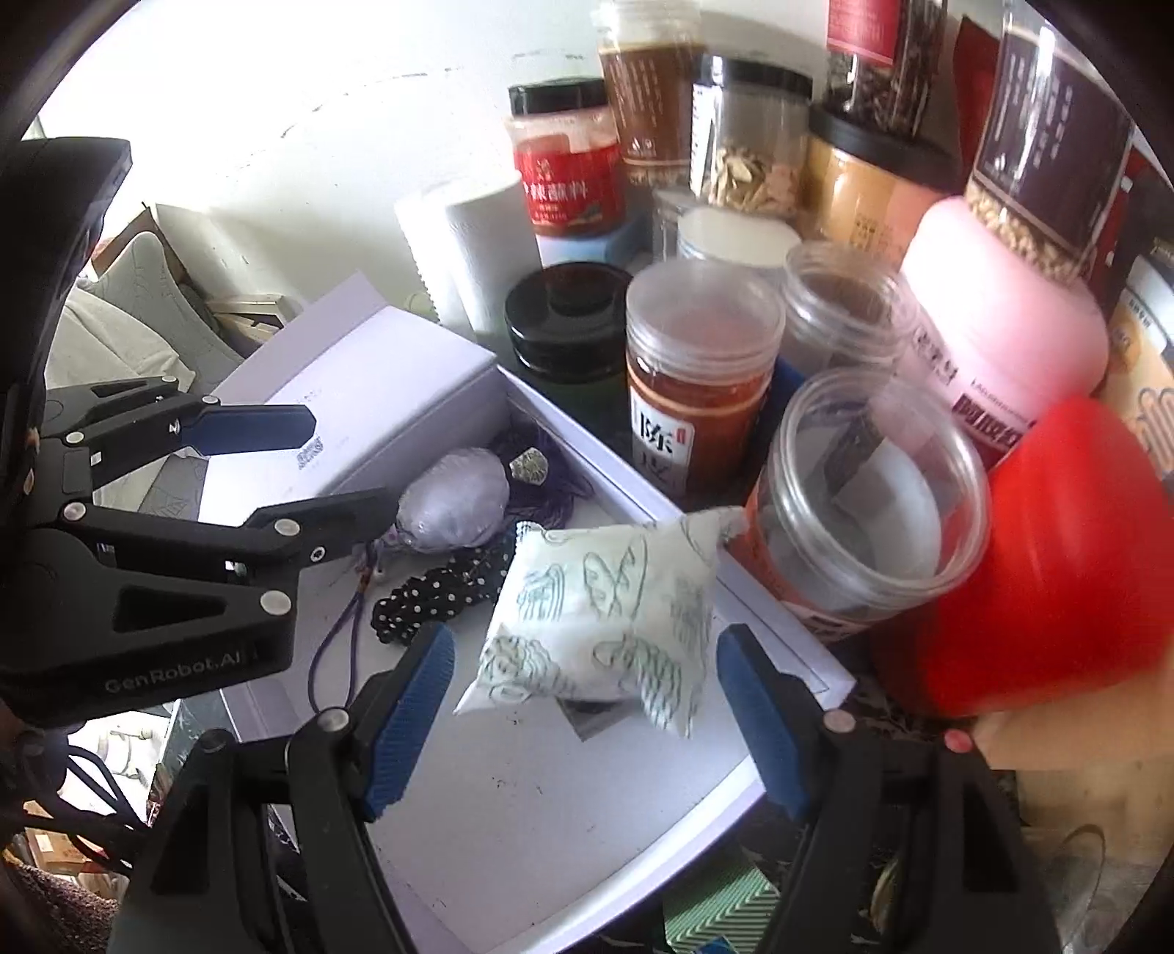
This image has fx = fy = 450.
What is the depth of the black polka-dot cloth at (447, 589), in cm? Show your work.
Actual size ≈ 2.4 cm
Edges: (437, 567), (459, 612)
Size in pixels = √((459 - 437)² + (612 - 567)²) = 50 px
Distance = focal length × actual size / size in pixels = 450 × 2.4 / 50 = 21.6 cm
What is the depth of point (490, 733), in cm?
18.0
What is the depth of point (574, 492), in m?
0.235
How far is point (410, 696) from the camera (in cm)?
7.9
